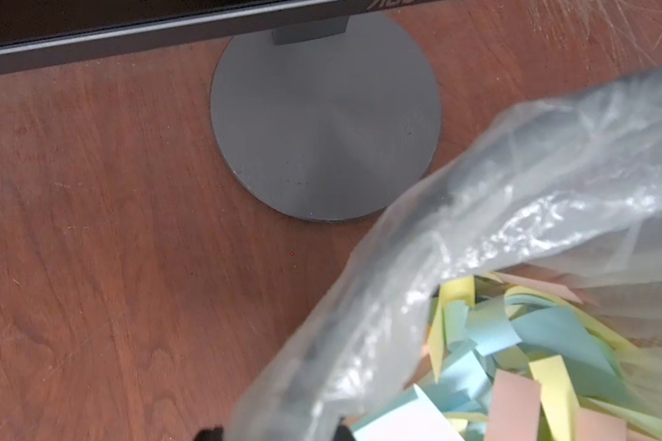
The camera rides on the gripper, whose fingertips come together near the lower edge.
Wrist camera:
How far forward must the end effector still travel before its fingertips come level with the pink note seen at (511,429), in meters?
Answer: 0.058 meters or so.
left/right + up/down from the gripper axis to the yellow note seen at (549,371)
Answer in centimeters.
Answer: It's 12.3 centimeters right and 6.8 centimeters down in the gripper's frame.
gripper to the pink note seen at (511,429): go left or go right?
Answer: It's right for the pink note seen at (511,429).
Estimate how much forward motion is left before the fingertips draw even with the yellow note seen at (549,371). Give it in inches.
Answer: 3.0 inches from the fingertips.
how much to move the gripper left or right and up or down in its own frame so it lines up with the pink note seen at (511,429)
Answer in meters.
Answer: To line the gripper up with the pink note seen at (511,429) in its own frame, it should move 0.101 meters right and 0.081 meters down.
